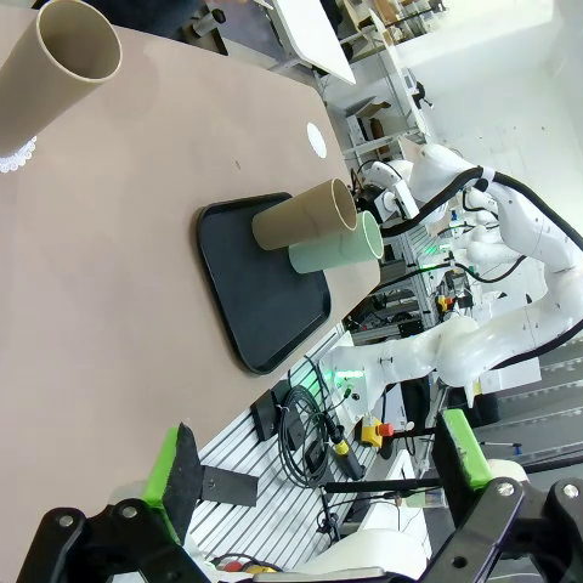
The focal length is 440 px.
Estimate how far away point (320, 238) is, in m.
0.75
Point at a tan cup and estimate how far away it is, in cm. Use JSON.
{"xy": [37, 97], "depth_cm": 28.3}
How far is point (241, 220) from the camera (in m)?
0.70
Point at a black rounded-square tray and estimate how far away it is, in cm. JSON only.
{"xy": [273, 306], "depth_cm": 73.1}
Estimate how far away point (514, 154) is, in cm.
435.9
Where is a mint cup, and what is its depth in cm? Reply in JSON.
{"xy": [360, 245], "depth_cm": 72.7}
